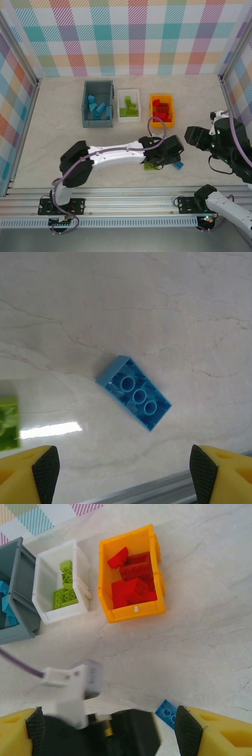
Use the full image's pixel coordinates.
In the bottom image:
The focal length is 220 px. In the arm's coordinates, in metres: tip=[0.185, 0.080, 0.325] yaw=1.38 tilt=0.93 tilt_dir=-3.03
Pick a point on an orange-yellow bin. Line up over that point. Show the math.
Orange-yellow bin: at (137, 612)
Where the gripper would land: (179, 727)
Error right in the picture: about -0.048 m
Error up in the picture: about 0.211 m
Picture right, in the arm's axes = (cos(yaw), sin(yaw)) = (cos(1.38), sin(1.38)) = (0.190, 0.982)
Picture up, in the arm's axes = (-sin(yaw), cos(yaw)) = (-0.982, 0.190)
Move = error right * picture right + error up * picture up = -0.048 * (0.190, 0.982) + 0.211 * (-0.982, 0.190) = (-0.216, -0.007) m
Goal = tip + move = (0.185, 0.080) + (-0.216, -0.007) = (-0.031, 0.073) m
Distance to move = sqrt((-0.216)^2 + (-0.007)^2) = 0.216 m
Already lined up (within 0.02 m)? 0.216 >= 0.02, so no
